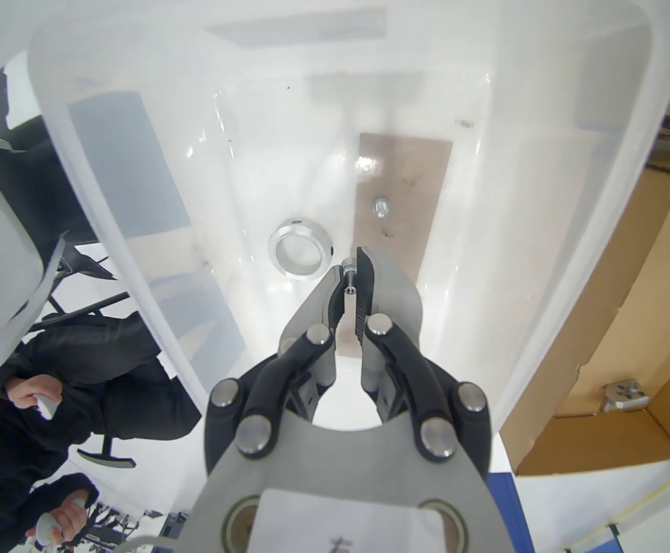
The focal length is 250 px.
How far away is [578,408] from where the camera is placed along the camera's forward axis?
0.292m

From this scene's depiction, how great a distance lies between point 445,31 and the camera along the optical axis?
13.1 cm

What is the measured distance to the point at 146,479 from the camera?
104.50 inches

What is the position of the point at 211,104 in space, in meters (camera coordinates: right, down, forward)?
(-0.088, -0.105, 0.155)

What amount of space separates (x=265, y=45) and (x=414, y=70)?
88 mm

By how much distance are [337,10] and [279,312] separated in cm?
22.5

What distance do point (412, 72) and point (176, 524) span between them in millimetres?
5103

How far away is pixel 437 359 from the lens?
0.872 feet

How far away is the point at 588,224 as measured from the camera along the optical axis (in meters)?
0.168

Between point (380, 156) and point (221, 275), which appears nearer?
point (380, 156)

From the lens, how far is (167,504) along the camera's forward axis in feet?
10.193

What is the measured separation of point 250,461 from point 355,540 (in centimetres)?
2.7

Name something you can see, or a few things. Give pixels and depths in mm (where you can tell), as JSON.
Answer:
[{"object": "small screw", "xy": [348, 276], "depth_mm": 124}, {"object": "metal ring", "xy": [300, 253]}, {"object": "clear bin", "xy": [131, 236]}]

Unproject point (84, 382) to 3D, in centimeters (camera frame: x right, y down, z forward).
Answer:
(-82.1, 36.3, 69.2)

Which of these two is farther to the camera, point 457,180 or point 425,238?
point 425,238

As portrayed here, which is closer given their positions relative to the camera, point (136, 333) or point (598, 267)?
point (598, 267)

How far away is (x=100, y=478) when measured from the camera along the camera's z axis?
2.851 metres

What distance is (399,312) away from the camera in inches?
3.92
